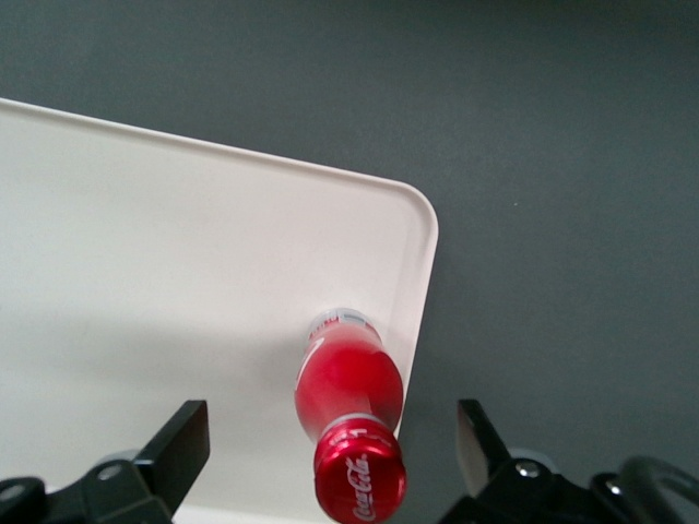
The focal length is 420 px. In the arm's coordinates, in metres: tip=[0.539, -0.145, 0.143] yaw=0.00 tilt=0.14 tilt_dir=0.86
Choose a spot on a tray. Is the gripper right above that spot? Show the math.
Tray: at (165, 274)
Where the gripper would land: (328, 407)
Error right in the picture ≈ -0.108 m
Error up in the picture ≈ 0.045 m
Picture right, in the arm's axes = (cos(yaw), sin(yaw)) = (cos(0.00), sin(0.00)) = (1.000, 0.000)
Picture up, in the arm's axes = (-sin(yaw), cos(yaw)) = (0.000, 1.000)
Move = error right × picture right + error up × picture up = -0.108 × (1.000, 0.000) + 0.045 × (0.000, 1.000) = (-0.108, 0.045) m
Goal = tip + move = (0.539, -0.145) + (-0.108, 0.045) = (0.431, -0.100) m
Length of the move = √((-0.108)² + 0.045²) = 0.117 m
Lined up (within 0.02 m)? 0.117 ≥ 0.02, so no
